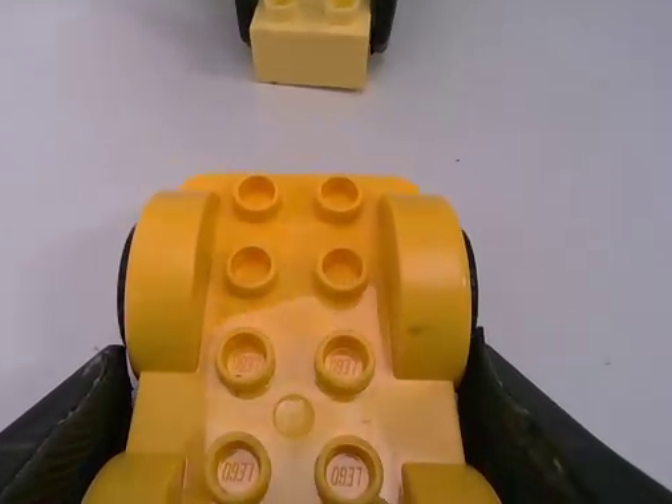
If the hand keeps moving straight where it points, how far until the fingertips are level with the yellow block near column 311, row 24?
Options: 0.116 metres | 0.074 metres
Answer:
0.074 metres
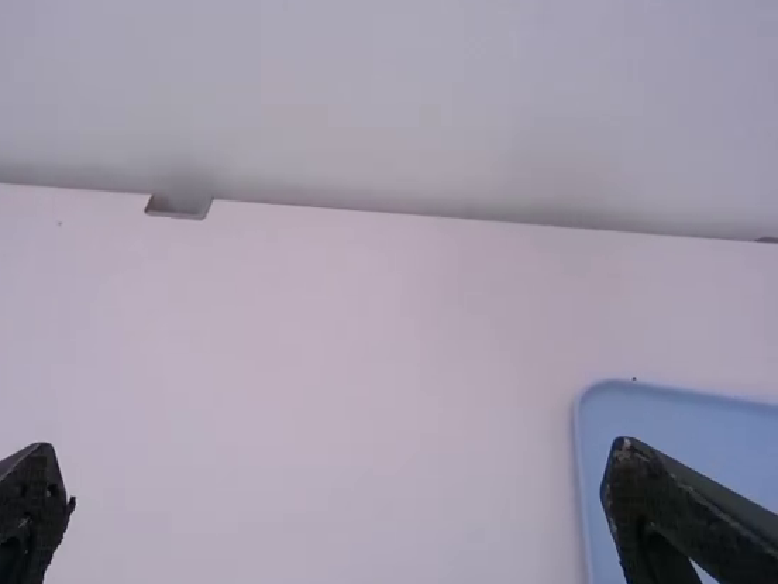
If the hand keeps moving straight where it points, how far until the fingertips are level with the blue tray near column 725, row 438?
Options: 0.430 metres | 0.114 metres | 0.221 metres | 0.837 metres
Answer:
0.221 metres
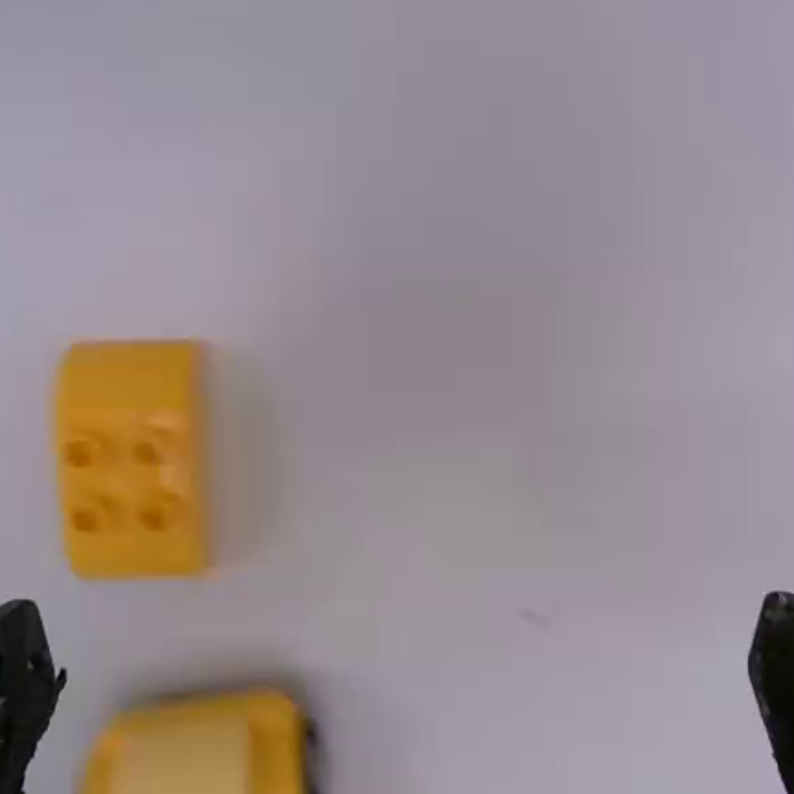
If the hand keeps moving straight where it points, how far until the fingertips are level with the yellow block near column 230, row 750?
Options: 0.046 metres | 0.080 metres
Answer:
0.046 metres
